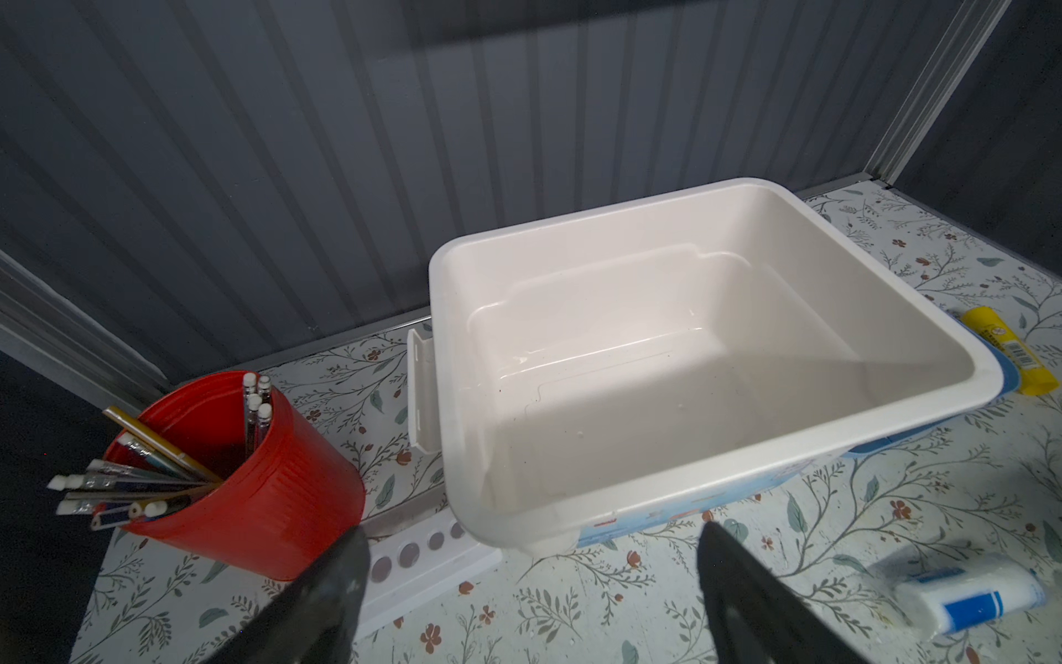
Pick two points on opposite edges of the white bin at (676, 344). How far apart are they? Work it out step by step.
Real size: about 34.9 cm
Edges: (410, 420), (913, 290)
Size in pixels = sqrt((913 - 410)^2 + (420 - 290)^2) = 520 px
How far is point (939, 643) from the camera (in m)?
0.271
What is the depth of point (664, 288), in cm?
40.8
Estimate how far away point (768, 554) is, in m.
0.314
